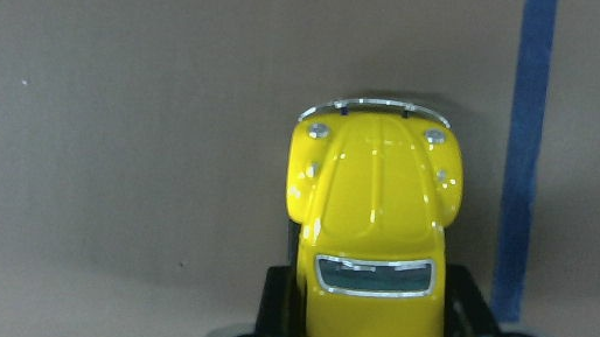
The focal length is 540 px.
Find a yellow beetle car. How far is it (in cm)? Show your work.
Pixel: (374, 169)
Edge pixels: (298, 240), (444, 240)
Apparent size = 444 - 298 = 146 px
Physical size ≈ 3.8 cm
Distance = focal length · physical size / apparent size = 540 · 3.8 / 146 = 14.1 cm
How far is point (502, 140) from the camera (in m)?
0.173
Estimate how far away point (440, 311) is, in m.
0.133
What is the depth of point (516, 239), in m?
0.176
